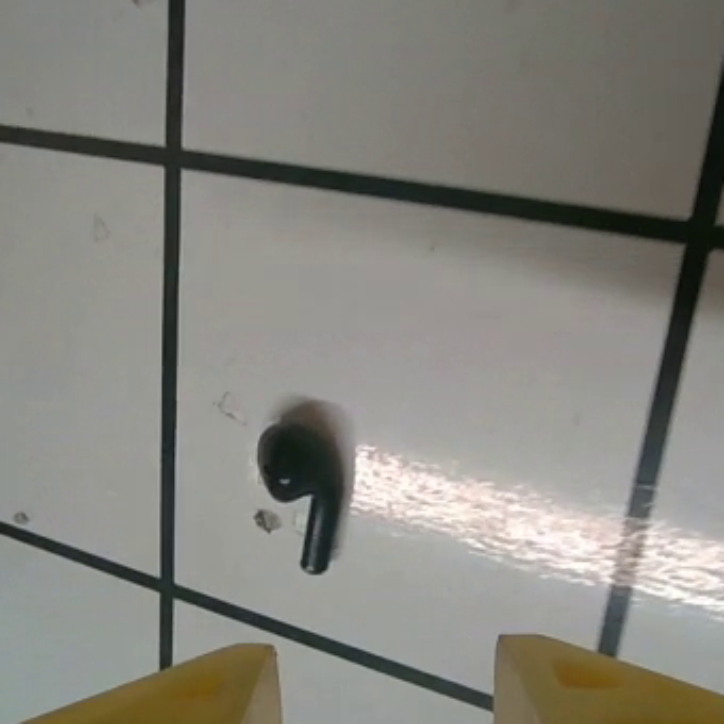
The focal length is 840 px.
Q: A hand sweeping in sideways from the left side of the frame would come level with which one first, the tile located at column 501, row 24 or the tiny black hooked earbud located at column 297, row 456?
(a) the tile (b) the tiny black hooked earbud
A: b
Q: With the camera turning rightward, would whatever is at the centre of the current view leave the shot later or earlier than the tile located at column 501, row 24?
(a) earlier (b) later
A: a
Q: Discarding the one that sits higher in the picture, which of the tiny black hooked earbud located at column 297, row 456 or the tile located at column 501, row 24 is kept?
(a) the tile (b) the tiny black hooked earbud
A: b
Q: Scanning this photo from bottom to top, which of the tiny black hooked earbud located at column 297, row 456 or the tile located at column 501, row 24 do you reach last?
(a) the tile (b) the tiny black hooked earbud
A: a
